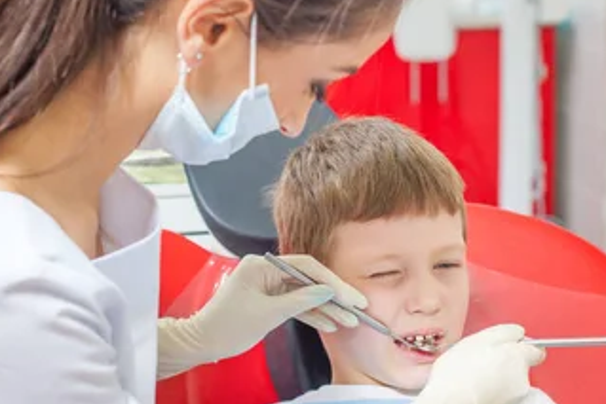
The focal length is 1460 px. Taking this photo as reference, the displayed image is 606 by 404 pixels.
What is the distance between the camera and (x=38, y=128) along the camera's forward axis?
1.16 meters

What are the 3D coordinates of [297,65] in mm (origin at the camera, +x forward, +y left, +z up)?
(1187, 5, 111)

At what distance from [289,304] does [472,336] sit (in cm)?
19

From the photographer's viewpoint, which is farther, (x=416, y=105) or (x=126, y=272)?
(x=416, y=105)

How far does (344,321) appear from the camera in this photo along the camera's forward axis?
59.3 inches

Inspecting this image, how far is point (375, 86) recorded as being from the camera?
5.19 ft

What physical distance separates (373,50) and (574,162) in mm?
2888

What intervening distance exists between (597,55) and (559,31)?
28 cm

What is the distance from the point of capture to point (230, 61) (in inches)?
46.1

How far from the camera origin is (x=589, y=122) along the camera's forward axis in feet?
12.7

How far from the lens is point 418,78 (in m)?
3.85

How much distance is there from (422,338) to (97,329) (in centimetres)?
49

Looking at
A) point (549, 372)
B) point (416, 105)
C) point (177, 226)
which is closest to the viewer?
point (549, 372)

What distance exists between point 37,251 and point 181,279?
2.00 feet

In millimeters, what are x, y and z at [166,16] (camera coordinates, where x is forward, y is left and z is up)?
(1140, 107, 145)

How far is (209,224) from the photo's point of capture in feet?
5.67

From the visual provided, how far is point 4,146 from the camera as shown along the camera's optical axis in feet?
3.80

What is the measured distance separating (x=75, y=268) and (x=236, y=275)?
0.45 metres

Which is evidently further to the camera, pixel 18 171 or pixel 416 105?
pixel 416 105

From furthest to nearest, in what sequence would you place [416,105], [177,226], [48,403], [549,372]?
1. [416,105]
2. [177,226]
3. [549,372]
4. [48,403]

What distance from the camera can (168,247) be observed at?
1.71m

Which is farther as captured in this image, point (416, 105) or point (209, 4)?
point (416, 105)

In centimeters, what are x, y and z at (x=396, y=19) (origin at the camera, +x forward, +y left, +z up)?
(122, -8, 15)
